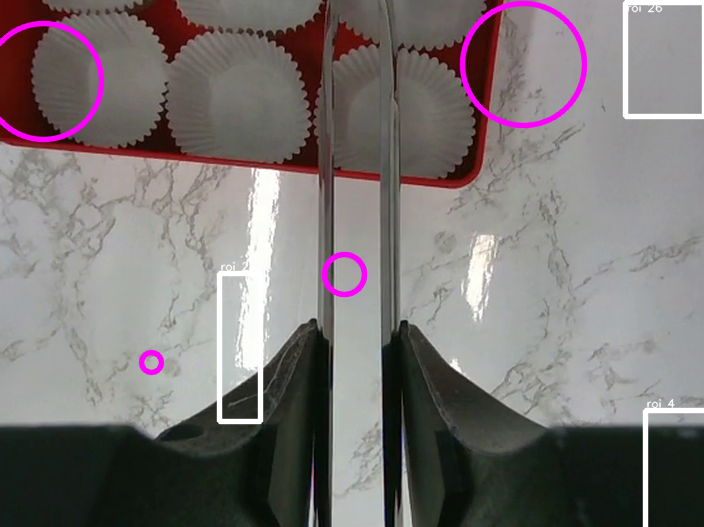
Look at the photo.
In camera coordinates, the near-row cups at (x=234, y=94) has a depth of 27.7 cm.
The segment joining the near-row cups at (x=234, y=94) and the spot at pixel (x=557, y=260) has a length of 20.5 cm.
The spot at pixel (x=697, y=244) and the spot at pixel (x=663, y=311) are 4.2 cm apart.
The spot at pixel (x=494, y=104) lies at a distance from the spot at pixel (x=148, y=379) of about 27.6 cm.
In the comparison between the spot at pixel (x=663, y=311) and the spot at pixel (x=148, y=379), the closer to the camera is the spot at pixel (x=663, y=311).
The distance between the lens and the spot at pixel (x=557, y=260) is 28.2 cm.
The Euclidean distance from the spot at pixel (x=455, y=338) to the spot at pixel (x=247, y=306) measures 13.0 cm.
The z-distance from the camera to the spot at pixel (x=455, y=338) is 29.8 cm.
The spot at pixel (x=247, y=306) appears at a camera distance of 31.2 cm.
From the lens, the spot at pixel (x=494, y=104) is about 27.0 cm away.
